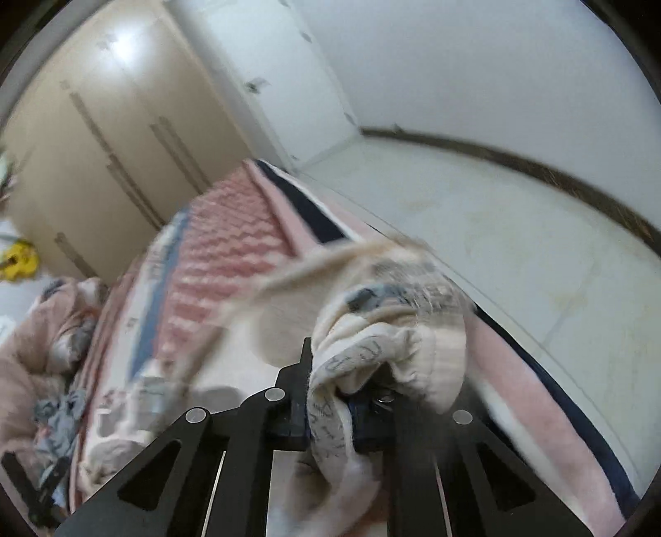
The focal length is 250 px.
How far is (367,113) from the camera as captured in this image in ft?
6.366

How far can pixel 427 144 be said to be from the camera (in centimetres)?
153.1

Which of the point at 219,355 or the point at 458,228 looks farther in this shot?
the point at 458,228

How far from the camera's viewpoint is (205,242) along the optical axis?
50.7cm

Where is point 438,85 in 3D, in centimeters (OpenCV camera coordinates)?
(66.3, -114.5, 104.5)

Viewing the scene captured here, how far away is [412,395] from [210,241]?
0.512m

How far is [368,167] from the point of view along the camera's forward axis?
1.698 metres

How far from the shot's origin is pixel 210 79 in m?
1.168

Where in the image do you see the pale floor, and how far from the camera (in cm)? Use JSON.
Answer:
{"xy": [496, 223], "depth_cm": 84.3}

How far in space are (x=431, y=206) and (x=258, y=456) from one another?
1.239 metres

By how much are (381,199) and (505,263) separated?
0.791 metres

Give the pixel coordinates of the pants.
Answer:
(372, 331)

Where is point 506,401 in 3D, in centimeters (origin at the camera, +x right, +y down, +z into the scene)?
(10.5, 7.0, 10.8)

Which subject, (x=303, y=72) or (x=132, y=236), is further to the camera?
(x=303, y=72)

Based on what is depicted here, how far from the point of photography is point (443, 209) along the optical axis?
1049 millimetres

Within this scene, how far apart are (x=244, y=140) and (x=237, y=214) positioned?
1.350 metres

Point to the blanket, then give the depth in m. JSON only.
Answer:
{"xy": [231, 256], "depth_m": 0.380}

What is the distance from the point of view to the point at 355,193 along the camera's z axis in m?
1.510

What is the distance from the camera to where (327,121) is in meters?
2.127
